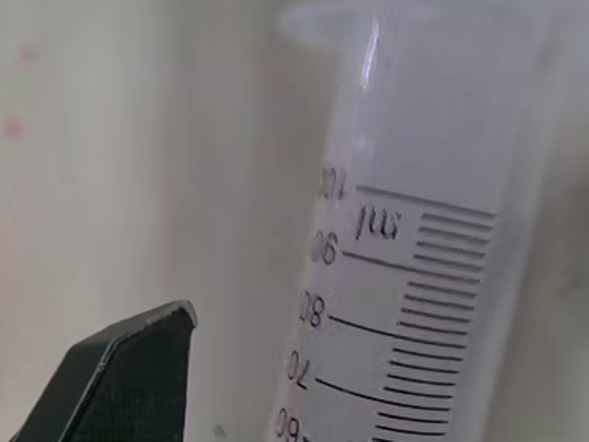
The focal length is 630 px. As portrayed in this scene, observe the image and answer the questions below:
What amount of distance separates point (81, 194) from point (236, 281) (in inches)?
1.46

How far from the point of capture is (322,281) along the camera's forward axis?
0.300 ft

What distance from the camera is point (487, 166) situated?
9.4 centimetres

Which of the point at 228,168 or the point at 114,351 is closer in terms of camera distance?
the point at 114,351

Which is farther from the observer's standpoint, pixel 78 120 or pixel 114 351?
pixel 78 120

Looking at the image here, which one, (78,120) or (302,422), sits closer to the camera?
(302,422)

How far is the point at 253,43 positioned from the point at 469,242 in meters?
0.058

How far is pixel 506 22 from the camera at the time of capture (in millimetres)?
94

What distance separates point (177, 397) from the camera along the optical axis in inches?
3.84

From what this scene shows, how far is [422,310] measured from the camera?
91 millimetres

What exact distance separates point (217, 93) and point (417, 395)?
0.068 metres

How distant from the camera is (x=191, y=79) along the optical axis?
125 mm

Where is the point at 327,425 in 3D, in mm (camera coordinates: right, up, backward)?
(5, -31, -93)

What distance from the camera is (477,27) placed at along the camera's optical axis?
9.3 cm

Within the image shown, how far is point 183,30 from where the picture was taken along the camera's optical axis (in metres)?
0.125

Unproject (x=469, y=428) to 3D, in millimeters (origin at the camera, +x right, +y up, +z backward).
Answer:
(29, -35, -101)

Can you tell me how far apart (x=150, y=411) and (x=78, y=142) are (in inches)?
2.61

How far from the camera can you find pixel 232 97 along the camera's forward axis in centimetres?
12.4

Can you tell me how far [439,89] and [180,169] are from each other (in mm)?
57

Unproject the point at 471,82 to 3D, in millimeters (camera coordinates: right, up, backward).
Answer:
(27, 21, -93)

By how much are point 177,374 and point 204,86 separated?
5.7cm
